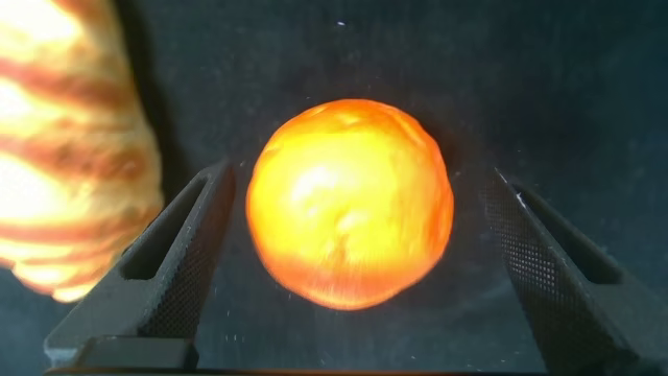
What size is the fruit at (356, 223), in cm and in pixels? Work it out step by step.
Physical size: about 6.5 cm
Edge pixels: (317, 106), (382, 301)
Apparent size = sqrt((382 - 317)^2 + (301 - 106)^2) = 206 px
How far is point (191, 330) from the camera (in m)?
0.090
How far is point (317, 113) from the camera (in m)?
0.106
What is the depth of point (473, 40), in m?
0.134
